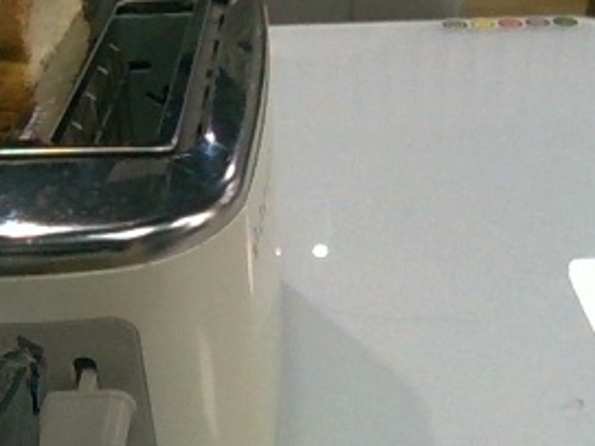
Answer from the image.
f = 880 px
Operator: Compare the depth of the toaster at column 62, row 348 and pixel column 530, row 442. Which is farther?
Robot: Pixel column 530, row 442.
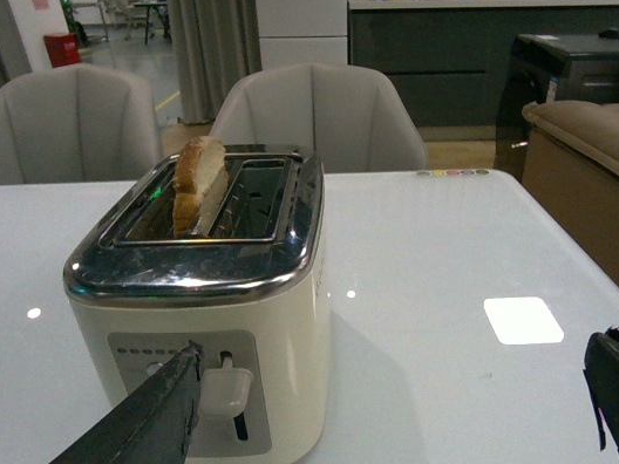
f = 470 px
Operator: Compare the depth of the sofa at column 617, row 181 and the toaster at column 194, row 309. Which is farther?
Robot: The sofa.
